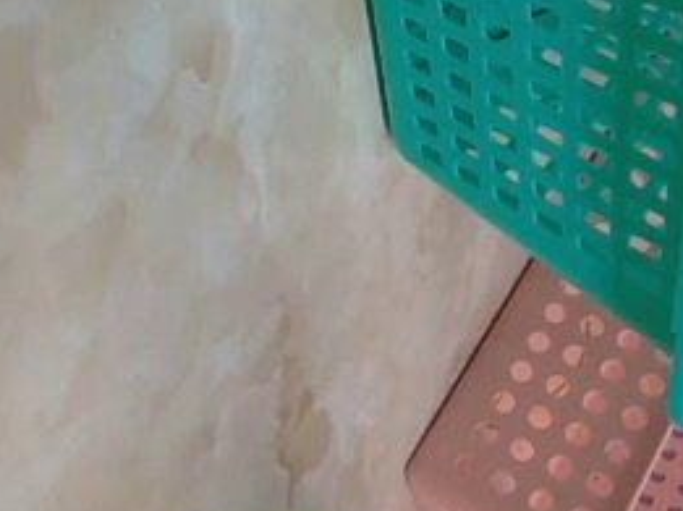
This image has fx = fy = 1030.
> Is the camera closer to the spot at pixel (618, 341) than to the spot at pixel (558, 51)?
No
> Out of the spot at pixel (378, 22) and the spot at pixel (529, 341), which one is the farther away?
spot at pixel (529, 341)
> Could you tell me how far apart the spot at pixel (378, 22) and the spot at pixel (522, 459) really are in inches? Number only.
7.8
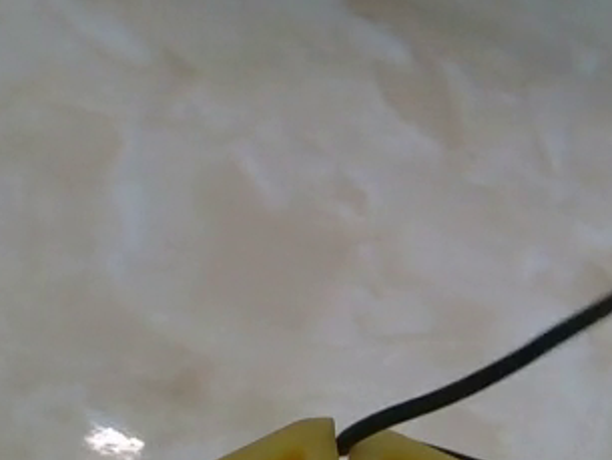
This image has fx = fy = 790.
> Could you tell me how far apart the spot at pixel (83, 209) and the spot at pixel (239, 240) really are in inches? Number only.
1.7
